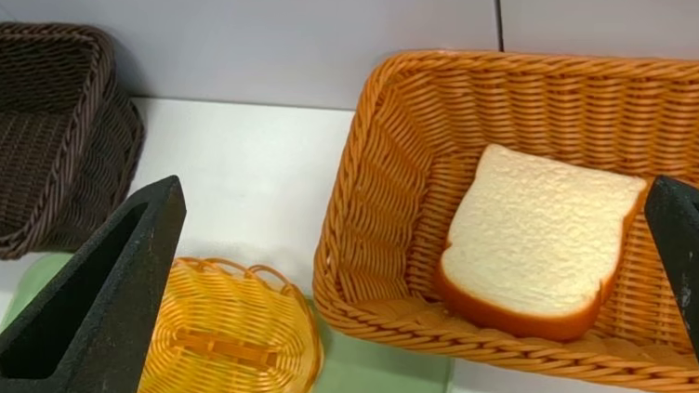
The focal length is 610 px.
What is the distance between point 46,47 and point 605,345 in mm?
488

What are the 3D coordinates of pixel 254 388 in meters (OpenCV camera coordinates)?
(-0.067, 0.135, 0.419)

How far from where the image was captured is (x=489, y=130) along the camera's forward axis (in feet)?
1.440

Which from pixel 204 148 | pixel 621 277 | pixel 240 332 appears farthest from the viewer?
pixel 204 148

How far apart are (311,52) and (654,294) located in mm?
291

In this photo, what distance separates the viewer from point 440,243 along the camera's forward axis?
432 mm

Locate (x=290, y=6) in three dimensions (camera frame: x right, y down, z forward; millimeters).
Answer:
(-39, -128, 411)

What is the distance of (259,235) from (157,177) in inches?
4.88

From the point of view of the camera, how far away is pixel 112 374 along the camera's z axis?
84mm

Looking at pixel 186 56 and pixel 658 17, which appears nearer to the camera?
pixel 658 17

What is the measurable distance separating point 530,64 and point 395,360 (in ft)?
0.717

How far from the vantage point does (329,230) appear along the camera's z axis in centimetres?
37.7

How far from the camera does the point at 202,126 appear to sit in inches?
22.03

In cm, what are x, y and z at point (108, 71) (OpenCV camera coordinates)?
(-18.7, -9.7, 47.6)

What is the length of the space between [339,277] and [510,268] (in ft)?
0.336

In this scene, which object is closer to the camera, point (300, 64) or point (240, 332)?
point (240, 332)

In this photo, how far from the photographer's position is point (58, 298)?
85mm

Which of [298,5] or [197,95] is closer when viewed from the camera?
[298,5]

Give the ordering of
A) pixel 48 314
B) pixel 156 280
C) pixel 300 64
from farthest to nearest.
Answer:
pixel 300 64 > pixel 156 280 > pixel 48 314

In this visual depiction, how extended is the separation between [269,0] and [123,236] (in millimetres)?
341

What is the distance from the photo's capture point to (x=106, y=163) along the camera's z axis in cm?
50.4

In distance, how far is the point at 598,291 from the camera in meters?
0.335

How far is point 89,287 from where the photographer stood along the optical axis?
0.293ft
